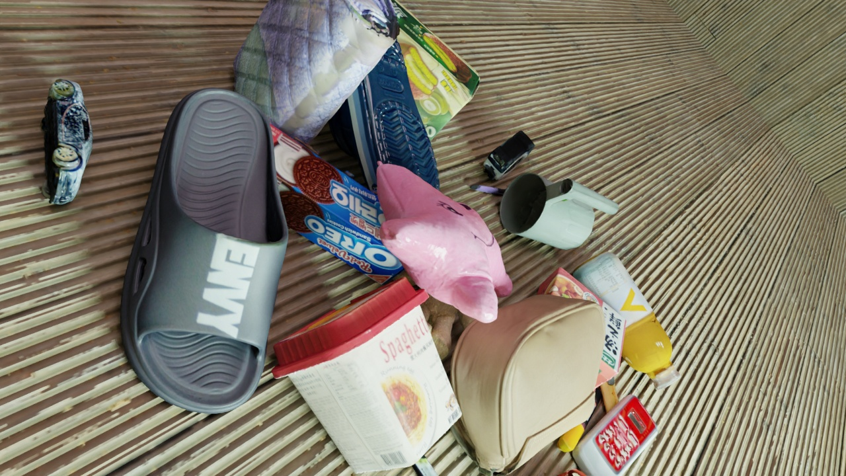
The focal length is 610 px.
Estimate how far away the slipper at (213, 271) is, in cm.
46.0
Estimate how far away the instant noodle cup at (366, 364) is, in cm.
49.4
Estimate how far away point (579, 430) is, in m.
0.684
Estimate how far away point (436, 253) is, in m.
0.508
